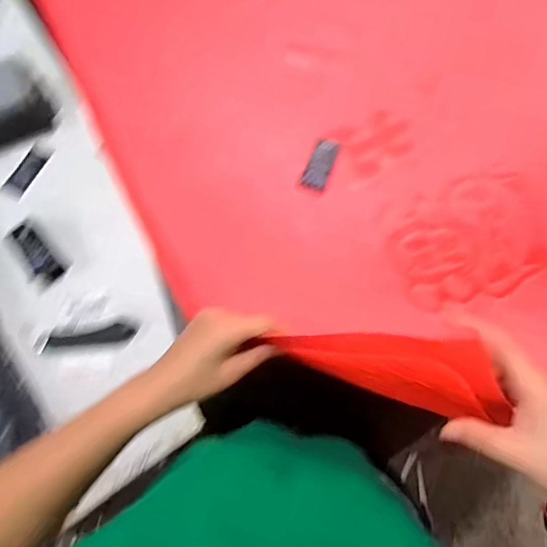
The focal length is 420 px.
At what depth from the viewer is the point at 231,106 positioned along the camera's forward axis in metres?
0.610

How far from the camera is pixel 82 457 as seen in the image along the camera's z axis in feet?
1.239

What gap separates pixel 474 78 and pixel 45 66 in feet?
2.606

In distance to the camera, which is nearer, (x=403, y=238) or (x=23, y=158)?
(x=403, y=238)

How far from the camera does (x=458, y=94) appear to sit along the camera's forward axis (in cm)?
58.5

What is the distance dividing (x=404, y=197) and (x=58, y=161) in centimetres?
58.8

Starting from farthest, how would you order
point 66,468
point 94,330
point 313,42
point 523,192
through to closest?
1. point 94,330
2. point 313,42
3. point 523,192
4. point 66,468

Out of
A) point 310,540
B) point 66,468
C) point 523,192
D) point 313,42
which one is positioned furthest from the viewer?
point 313,42

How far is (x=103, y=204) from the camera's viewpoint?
708 mm

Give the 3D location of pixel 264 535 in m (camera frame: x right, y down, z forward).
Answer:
(-0.003, 0.159, 0.290)

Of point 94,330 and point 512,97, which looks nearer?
point 512,97

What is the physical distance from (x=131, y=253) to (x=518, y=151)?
61.1cm

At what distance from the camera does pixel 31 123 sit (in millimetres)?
740

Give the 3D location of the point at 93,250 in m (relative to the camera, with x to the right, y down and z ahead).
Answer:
(-0.287, -0.045, 0.714)

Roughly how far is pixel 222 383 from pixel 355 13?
59.2 cm

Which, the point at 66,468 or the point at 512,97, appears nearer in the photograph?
the point at 66,468

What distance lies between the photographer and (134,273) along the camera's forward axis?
0.704 meters

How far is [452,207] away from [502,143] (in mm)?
122

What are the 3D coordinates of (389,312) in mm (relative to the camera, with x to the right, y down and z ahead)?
(151, 47, 542)

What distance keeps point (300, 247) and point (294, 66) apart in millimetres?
297

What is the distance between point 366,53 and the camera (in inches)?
24.69

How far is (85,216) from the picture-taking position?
71.0 centimetres

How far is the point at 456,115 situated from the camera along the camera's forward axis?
0.574m
